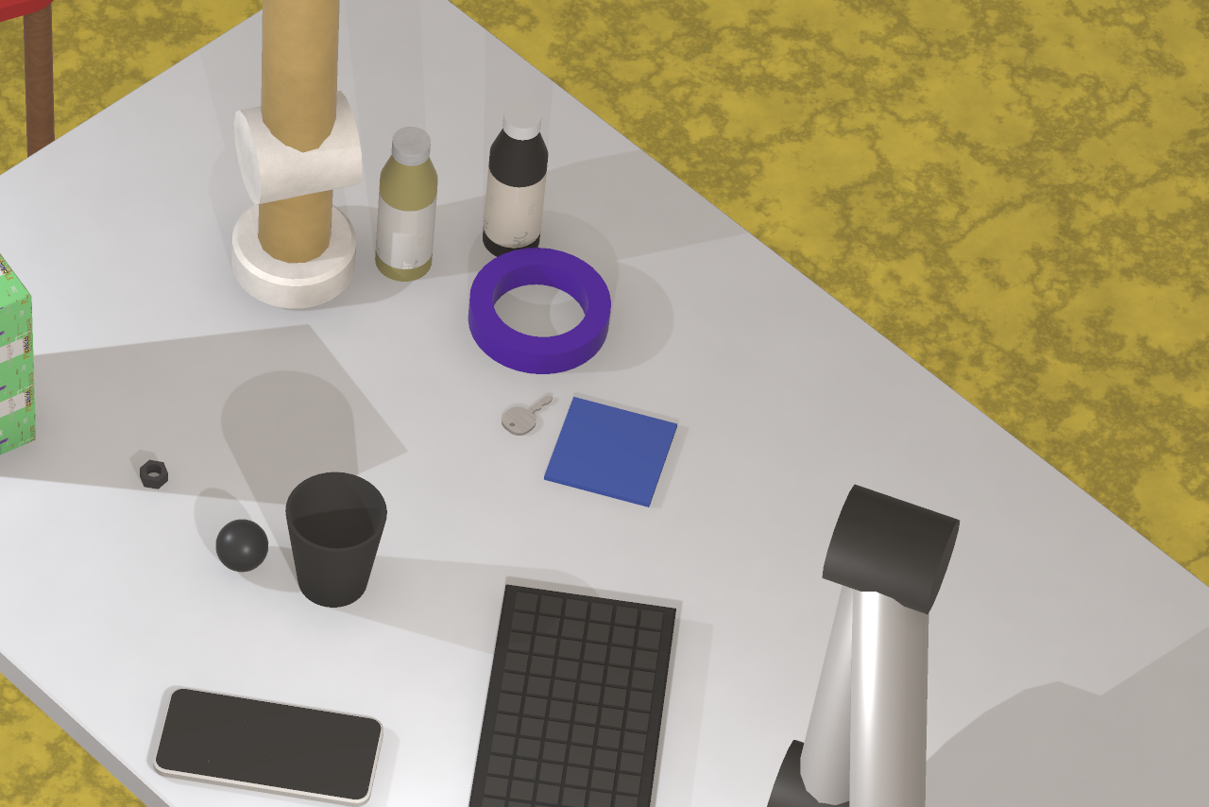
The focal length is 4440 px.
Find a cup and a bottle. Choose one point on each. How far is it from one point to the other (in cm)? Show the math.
Cup: pixel (334, 536), depth ≈ 335.5 cm
Bottle: pixel (516, 181), depth ≈ 350.5 cm
Gap across the image ≈ 30.6 cm
Depth gap = 350.5 - 335.5 = 15.0 cm
Total distance = sqrt(gap across the image^2 + depth gap^2) = sqrt(30.6^2 + 15.0^2) = 34.1 cm
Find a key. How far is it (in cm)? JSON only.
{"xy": [522, 418], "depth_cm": 346.7}
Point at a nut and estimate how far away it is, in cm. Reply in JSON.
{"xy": [154, 480], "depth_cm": 338.9}
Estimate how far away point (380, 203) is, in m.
3.504
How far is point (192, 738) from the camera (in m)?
3.241
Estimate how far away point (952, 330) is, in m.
4.740
